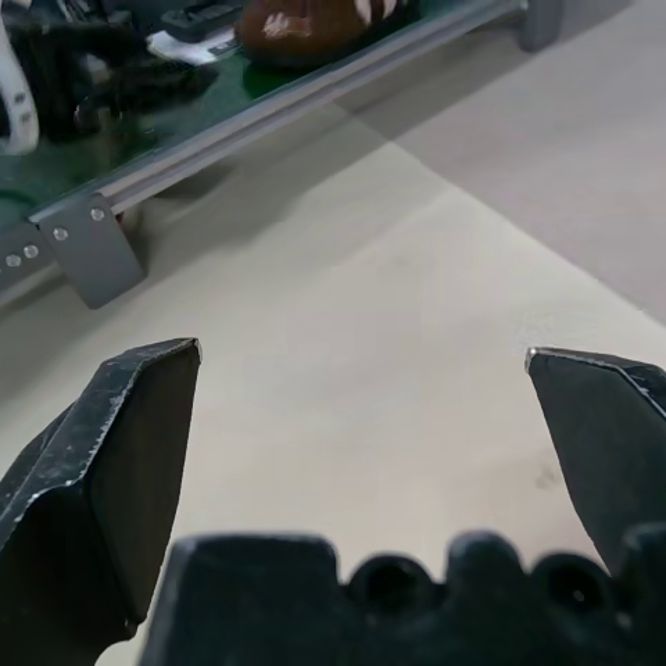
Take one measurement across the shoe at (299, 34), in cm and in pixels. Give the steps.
Real span ≈ 10.4 cm
Edges: (237, 34), (387, 34)
Span in the image = 387 - 237 = 150 px
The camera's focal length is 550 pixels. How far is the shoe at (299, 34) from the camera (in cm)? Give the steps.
Depth = focal length × real span / span in the image = 550 × 10.4 / 150 = 38.1 cm
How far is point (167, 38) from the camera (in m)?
0.443
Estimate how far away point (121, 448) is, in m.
0.065
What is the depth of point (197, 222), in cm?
39.1
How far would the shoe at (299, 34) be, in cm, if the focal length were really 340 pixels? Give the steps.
Depth = focal length × real span / span in the image = 340 × 10.4 / 150 = 23.6 cm
